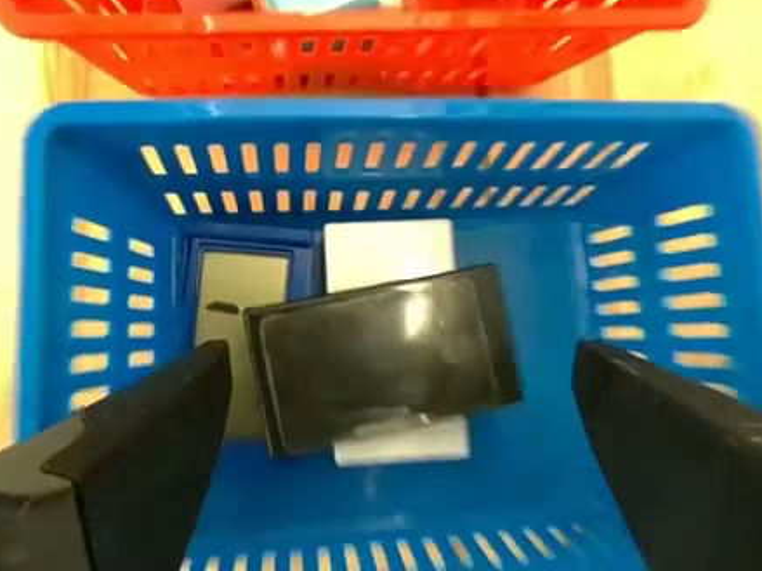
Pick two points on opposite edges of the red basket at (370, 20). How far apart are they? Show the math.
Actual span ≈ 14.7 cm
Opposite edges: (0, 20), (696, 20)
Span in pixels = 696 − 0 = 696 px
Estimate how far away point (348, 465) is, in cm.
16.0
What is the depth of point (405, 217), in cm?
16.9
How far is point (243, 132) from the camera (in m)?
0.12
